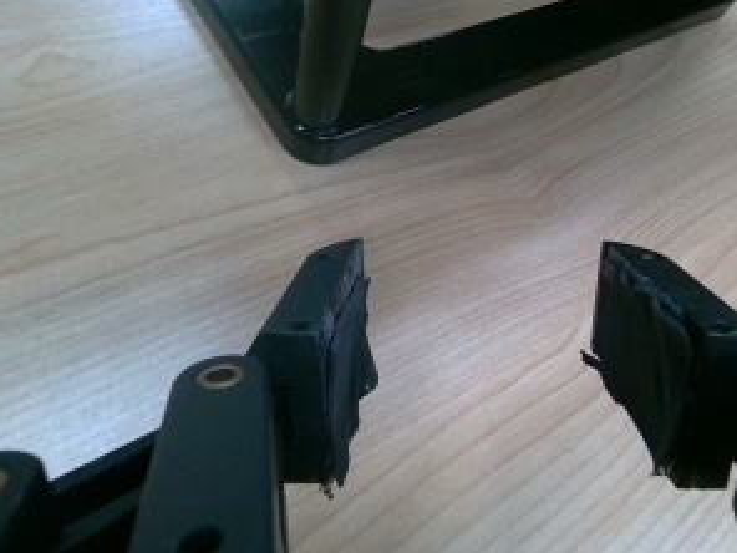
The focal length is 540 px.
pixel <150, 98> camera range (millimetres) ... 180
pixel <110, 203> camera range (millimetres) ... 164
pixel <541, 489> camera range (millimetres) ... 154
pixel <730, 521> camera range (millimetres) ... 161
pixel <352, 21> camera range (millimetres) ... 138
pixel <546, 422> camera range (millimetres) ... 162
